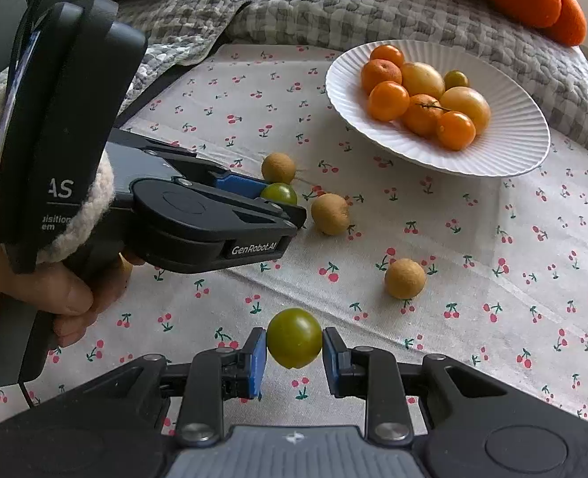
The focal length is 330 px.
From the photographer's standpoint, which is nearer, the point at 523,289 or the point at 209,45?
the point at 523,289

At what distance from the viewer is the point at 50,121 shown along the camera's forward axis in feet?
0.204

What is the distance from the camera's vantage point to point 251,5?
37.5 cm

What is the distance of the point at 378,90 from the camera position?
0.246 meters

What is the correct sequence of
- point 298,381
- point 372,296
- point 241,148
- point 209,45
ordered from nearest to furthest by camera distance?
point 298,381, point 372,296, point 241,148, point 209,45

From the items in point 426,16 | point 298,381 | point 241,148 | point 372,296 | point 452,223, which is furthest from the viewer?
point 426,16

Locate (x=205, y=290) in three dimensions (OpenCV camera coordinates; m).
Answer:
(-0.060, 0.034, 0.215)

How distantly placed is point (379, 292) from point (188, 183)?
135mm

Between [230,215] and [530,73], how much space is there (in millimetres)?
378

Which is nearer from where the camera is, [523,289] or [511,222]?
[523,289]

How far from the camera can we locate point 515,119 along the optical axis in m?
0.248

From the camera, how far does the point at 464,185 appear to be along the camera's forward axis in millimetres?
245

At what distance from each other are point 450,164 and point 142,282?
0.237 meters

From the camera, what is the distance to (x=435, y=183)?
0.249 m

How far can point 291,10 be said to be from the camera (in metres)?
0.350

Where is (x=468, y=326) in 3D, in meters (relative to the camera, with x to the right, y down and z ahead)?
(0.113, 0.055, 0.185)

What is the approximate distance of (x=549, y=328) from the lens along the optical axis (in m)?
0.180

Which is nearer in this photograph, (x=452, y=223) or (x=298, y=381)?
(x=298, y=381)

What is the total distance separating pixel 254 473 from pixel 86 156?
0.284 ft

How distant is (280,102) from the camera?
319 millimetres

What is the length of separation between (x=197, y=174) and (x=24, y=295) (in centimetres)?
13.2

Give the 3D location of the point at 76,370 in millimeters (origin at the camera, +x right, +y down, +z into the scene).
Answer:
(-157, 92, 186)

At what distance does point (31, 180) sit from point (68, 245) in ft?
0.084
